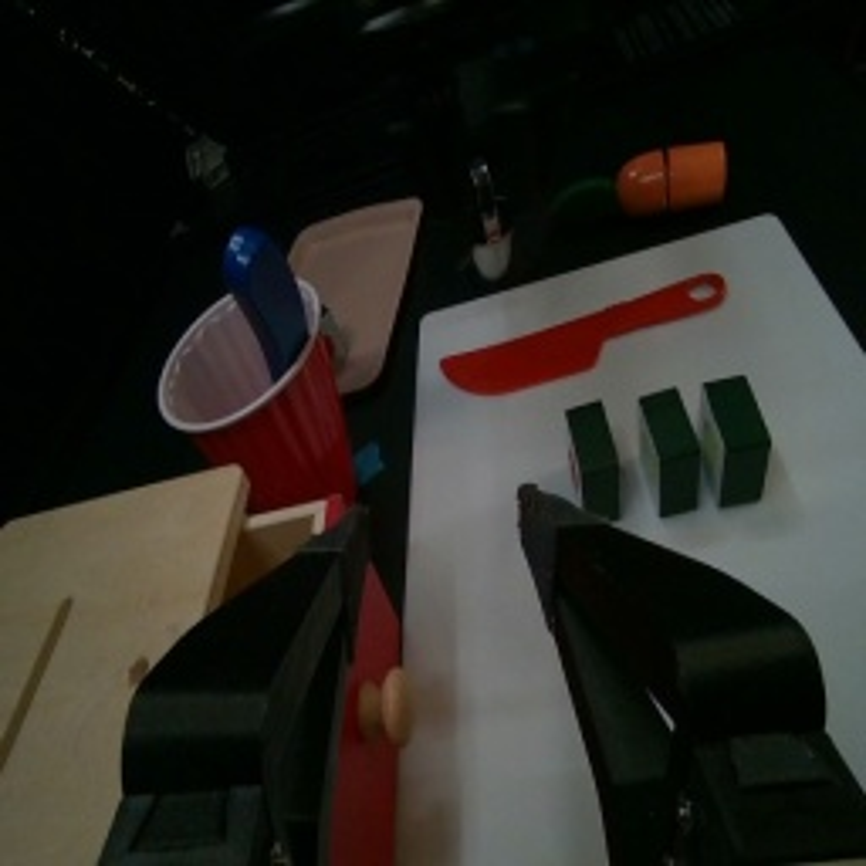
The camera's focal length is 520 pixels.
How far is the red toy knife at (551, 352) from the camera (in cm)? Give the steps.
Actual size ≈ 17.8 cm
Edges: (453, 385), (726, 294)
Size in pixels = √((726 − 453)² + (385 − 294)²) = 288 px
Distance = focal length × actual size / size in pixels = 520 × 17.8 / 288 = 32.1 cm
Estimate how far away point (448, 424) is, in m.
0.347
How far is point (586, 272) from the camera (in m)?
0.383
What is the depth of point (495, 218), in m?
0.390
